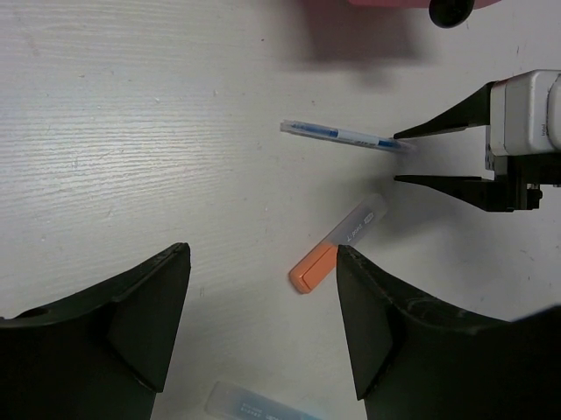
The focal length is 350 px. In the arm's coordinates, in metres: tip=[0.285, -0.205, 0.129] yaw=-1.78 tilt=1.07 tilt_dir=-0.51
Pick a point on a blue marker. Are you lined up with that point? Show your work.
Blue marker: at (294, 127)
Spot straight below the gripper: (191, 251)
Gap right in the picture ~ 0.085 m
Gap up in the picture ~ 0.107 m
Picture right, in the arm's axes = (cos(yaw), sin(yaw)) = (cos(-1.78), sin(-1.78)) = (-0.208, -0.978)
Picture up, in the arm's axes = (-sin(yaw), cos(yaw)) = (0.978, -0.208)
Move = gap right * picture right + gap up * picture up = 0.085 * (-0.208, -0.978) + 0.107 * (0.978, -0.208) = (0.087, -0.105) m
Target = tip + move = (0.285, -0.205) + (0.087, -0.105) = (0.372, -0.310) m
Length of the move = sqrt(0.087**2 + (-0.105)**2) = 0.136 m
Lined up (within 0.02 m)? 0.136 >= 0.02, so no
